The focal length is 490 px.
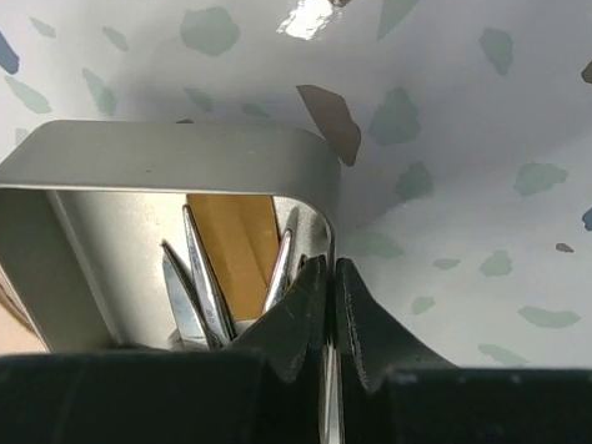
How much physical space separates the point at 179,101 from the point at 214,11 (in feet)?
0.106

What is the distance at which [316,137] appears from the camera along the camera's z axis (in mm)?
134

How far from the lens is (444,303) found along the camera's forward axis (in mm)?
168

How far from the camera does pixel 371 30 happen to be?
11.5 cm

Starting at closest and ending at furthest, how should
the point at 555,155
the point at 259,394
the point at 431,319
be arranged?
the point at 259,394 → the point at 555,155 → the point at 431,319

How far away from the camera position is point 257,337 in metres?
0.088

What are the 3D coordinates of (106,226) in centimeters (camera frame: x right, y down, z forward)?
(-6.0, 0.1, 16.1)

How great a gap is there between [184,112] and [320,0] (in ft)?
0.189

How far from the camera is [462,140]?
125 millimetres

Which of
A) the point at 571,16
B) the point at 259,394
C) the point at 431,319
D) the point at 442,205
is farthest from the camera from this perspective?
the point at 431,319

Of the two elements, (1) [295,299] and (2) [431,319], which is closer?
(1) [295,299]

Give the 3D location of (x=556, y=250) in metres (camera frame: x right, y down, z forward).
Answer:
(0.076, 0.008, 0.138)

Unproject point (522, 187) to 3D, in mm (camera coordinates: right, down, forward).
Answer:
(62, -9, 128)

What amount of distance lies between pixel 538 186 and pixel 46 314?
151 mm

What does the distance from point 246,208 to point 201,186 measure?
0.033 metres

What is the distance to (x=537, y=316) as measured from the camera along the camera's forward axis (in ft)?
0.515

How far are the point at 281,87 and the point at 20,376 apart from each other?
11.1cm

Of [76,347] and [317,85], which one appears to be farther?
[76,347]

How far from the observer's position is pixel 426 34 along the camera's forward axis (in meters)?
0.111

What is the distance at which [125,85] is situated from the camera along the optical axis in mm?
153

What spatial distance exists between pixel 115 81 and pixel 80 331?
0.282 feet

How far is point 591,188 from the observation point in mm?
122
